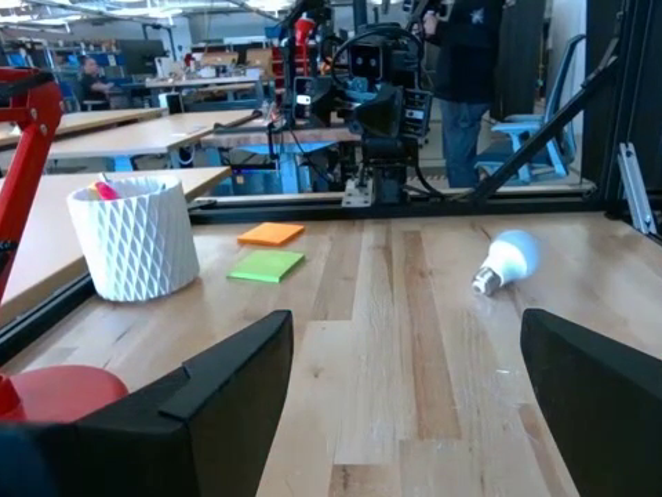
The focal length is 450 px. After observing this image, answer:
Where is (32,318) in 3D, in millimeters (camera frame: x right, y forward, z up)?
(-306, 487, -72)

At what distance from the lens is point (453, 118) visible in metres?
2.157

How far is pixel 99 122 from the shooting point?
2.605 meters

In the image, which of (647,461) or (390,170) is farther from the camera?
(390,170)

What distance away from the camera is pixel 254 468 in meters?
0.082

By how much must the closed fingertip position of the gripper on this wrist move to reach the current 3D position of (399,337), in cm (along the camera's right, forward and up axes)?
(4.2, 29.5, -6.1)

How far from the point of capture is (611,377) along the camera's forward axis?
0.225ft

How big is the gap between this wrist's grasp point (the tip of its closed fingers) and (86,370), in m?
0.326

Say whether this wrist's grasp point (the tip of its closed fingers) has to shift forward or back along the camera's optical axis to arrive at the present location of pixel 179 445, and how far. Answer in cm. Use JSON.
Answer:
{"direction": "back", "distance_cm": 5.0}

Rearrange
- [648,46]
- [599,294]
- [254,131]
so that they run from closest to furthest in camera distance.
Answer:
[599,294] → [648,46] → [254,131]

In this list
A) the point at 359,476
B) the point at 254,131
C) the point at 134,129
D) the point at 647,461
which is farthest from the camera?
the point at 134,129

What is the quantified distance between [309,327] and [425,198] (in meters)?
0.397

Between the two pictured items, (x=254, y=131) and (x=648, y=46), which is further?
(x=254, y=131)

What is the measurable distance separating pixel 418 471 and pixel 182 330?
0.922ft

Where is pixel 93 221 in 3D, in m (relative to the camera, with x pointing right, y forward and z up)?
(-0.246, 0.488, 0.028)

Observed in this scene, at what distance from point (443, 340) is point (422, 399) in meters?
0.082

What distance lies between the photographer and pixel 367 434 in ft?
0.973

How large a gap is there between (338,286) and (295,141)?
62.98 inches

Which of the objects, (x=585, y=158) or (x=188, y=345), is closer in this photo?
(x=188, y=345)

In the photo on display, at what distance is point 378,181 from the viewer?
0.734 m

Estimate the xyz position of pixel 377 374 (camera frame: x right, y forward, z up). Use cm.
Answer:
(3.8, 35.6, -10.1)

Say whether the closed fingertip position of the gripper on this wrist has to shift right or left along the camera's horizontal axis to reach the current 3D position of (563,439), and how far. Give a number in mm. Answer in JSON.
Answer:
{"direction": "right", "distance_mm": 26}

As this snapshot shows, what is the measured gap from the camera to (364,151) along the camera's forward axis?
71.8 cm

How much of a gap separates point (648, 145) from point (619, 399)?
0.729 m

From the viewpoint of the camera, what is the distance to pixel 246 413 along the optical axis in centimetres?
7.7

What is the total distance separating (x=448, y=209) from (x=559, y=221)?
17.0 centimetres

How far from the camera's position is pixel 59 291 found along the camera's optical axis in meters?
0.545
